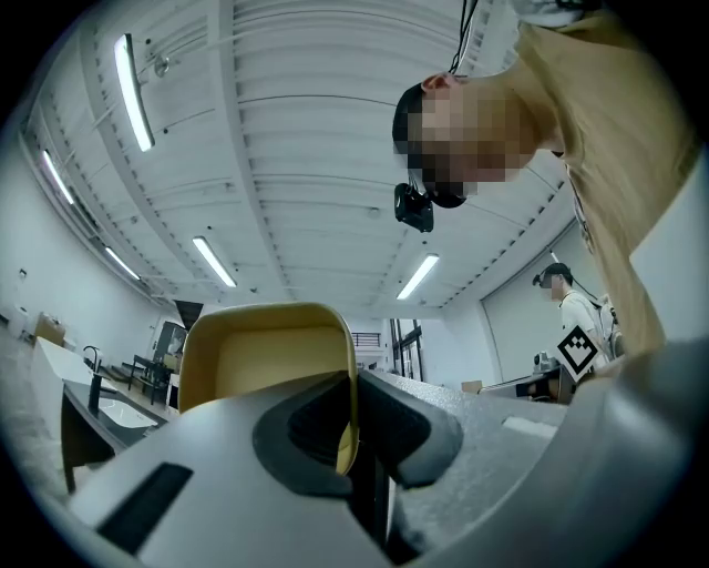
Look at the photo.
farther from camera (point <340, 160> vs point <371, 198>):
point <371, 198>
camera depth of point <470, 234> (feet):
7.0
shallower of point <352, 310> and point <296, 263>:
point <296, 263>
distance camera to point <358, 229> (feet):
7.0
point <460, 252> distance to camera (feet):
8.0
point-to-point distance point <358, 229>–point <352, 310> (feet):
7.9
